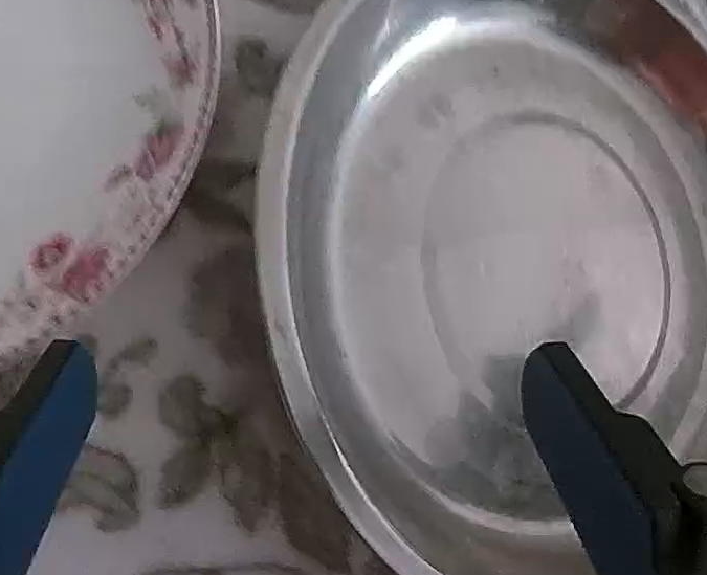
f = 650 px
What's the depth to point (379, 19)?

0.181 m.

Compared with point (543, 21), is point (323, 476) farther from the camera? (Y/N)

N.

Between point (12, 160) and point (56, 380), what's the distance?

0.089 m.

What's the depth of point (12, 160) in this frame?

0.149 m.

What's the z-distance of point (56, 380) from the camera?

0.088 m.

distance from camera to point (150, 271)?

0.164 m.

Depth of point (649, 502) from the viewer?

0.069 m.

